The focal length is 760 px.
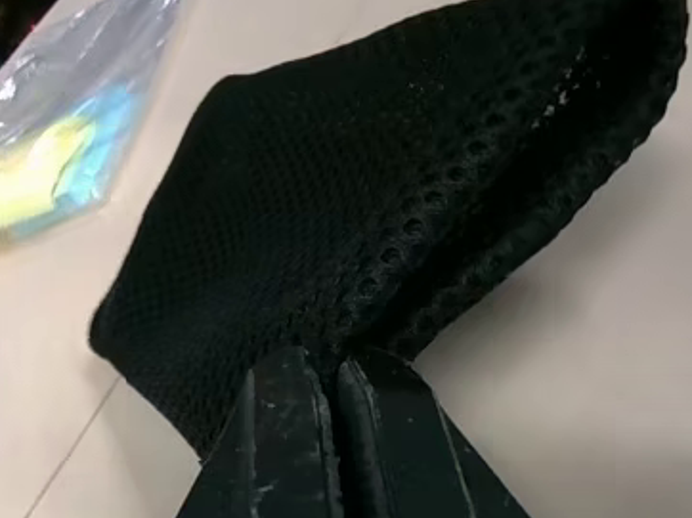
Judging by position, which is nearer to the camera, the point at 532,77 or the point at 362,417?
the point at 362,417

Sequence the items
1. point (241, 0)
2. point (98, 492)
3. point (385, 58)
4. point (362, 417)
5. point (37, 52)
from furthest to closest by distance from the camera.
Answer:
1. point (37, 52)
2. point (241, 0)
3. point (98, 492)
4. point (385, 58)
5. point (362, 417)

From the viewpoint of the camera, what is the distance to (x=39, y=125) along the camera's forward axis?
1.286 ft

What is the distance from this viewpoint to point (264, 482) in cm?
6.5

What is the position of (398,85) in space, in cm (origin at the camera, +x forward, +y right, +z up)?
(13.7, 0.9, 3.0)

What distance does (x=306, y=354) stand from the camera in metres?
0.086

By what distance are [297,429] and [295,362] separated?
1.3 centimetres

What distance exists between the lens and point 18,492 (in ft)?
0.686

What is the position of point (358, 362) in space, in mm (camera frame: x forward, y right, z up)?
(87, 1, -12)

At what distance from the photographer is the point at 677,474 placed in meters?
0.116

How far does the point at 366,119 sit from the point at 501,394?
0.055 meters

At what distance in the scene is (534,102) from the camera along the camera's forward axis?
10.8 centimetres

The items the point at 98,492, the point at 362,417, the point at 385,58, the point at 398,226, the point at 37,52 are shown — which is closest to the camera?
the point at 362,417

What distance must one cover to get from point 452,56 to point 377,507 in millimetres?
81

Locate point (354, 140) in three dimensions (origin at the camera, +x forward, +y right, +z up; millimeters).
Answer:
(140, 1, 21)

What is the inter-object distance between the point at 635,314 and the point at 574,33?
2.00 inches

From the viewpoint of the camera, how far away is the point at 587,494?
0.120 m

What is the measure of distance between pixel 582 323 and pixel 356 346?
55 millimetres

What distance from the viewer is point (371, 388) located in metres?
0.080

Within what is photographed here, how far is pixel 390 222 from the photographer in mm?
105

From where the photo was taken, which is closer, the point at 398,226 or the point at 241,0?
the point at 398,226

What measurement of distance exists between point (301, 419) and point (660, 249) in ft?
0.299

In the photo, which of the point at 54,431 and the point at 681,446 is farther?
the point at 54,431
